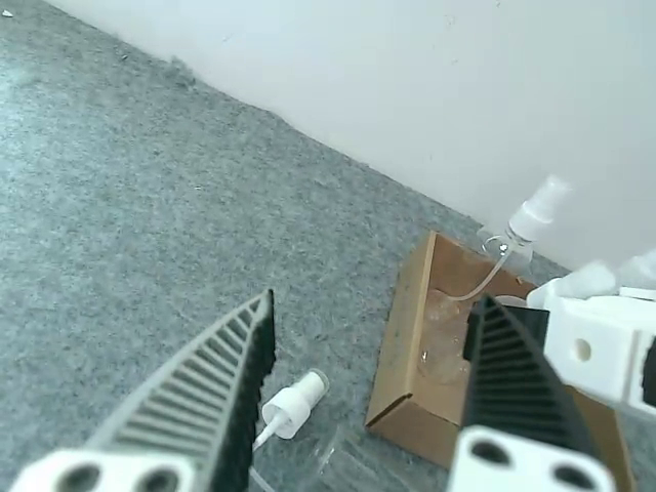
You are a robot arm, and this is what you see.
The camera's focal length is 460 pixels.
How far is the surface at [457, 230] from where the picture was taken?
0.566 meters

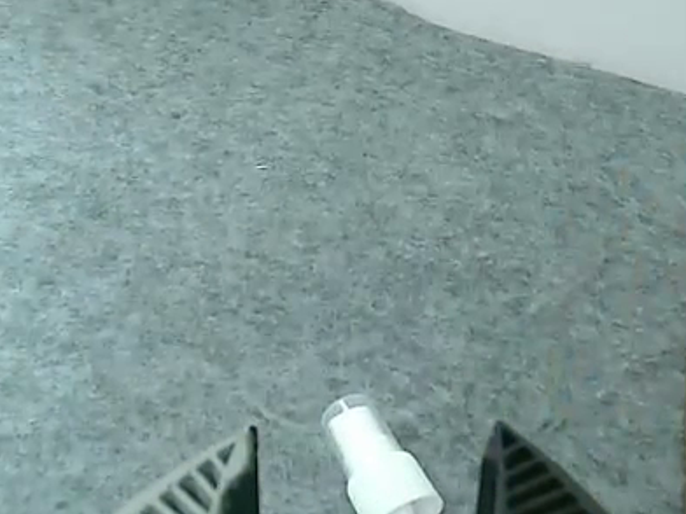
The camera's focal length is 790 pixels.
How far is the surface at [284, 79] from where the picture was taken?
0.400 meters

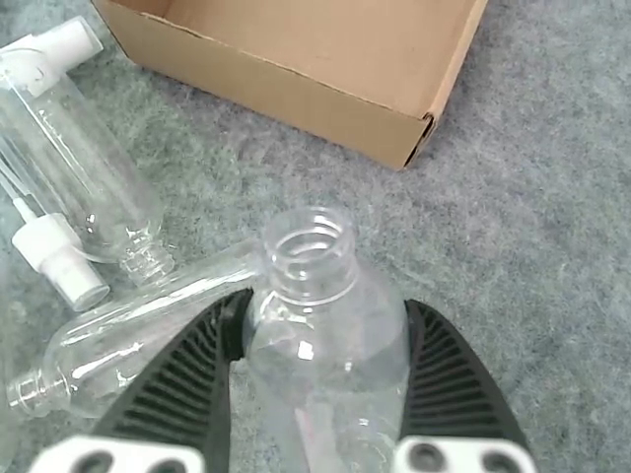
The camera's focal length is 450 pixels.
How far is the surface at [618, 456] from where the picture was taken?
0.197 meters

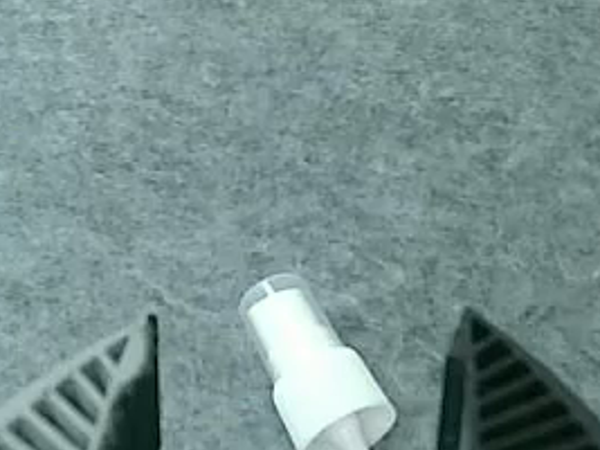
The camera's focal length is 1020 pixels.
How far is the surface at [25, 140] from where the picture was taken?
0.295 meters

